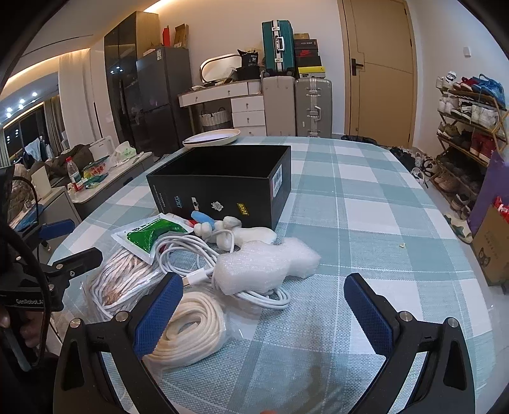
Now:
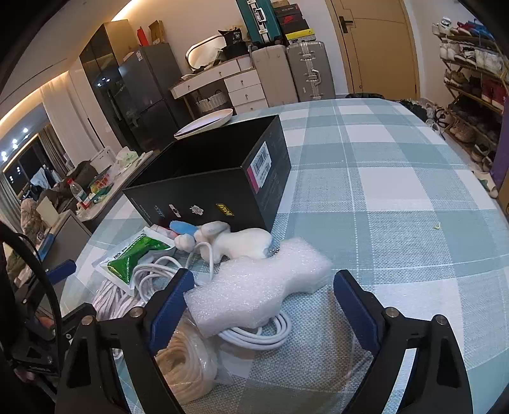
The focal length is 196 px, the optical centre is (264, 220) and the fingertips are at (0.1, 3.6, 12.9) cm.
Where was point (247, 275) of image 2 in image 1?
[264, 252]
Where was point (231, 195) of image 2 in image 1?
[252, 198]
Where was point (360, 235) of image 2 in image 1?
[341, 244]
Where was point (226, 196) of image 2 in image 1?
[247, 198]
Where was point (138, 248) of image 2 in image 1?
[160, 226]
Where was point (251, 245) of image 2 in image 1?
[263, 236]
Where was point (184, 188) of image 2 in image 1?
[211, 185]
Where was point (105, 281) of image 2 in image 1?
[120, 249]
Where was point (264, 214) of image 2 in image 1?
[272, 218]
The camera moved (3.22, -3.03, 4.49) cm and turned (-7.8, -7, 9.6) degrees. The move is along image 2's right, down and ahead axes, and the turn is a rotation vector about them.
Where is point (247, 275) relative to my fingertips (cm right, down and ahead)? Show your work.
In image 1: (264, 252)
Lens distortion: small
With the camera's turn undone = (264, 252) rotated by (7.8, 7, -9.6) degrees = (291, 223)
Disparity in y = 223 - 275 = -52 px
Pixels from centre = 223 - 220 = 3 px
Depth = (focal length * move down - pixels from centre * move ahead) / disparity = (196 * (-3.03) - 3 * 4.49) / (-52) = (-593.88 - 13.47) / (-52) = -607.35 / (-52) = 11.7 cm
Right of the camera = (x - centre x) * depth / focal length = (247 - 264) * 11.7 / 196 = -1.0 cm
Down from the camera = (y - centre y) * depth / focal length = (275 - 220) * 11.7 / 196 = 3.3 cm
From the fingertips = (right, down, depth) - fingertips = (-1.0, 3.3, 11.7) - (0.1, 3.6, 12.9) = (-1.1, -0.3, -1.2) cm
Between the fingers? yes
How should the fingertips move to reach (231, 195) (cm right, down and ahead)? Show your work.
In image 1: (252, 198)
Lens distortion: small
With the camera's turn undone = (252, 198) rotated by (7.8, 7, -9.6) degrees = (270, 171)
Disparity in x = 270 - 231 = 39 px
Pixels from centre = 270 - 264 = 6 px
Depth = (focal length * move right - pixels from centre * move ahead) / disparity = (196 * 3.22 - 6 * 4.49) / 39 = (631.12 - 26.94) / 39 = 604.18 / 39 = 15.5 cm
Right of the camera = (x - centre x) * depth / focal length = (231 - 264) * 15.5 / 196 = -2.6 cm
Down from the camera = (y - centre y) * depth / focal length = (195 - 220) * 15.5 / 196 = -2.0 cm
From the fingertips = (right, down, depth) - fingertips = (-2.6, -2.0, 15.5) - (0.1, 3.6, 12.9) = (-2.7, -5.6, 2.6) cm
Between the fingers? no
